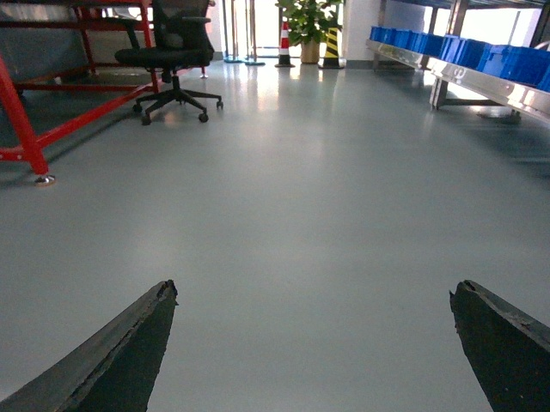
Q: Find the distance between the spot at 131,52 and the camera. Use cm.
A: About 217.2 cm
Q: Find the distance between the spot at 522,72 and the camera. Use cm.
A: About 160.9 cm
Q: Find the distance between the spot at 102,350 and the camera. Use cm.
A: About 7.0 cm
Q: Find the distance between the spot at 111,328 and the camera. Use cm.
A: About 7.6 cm
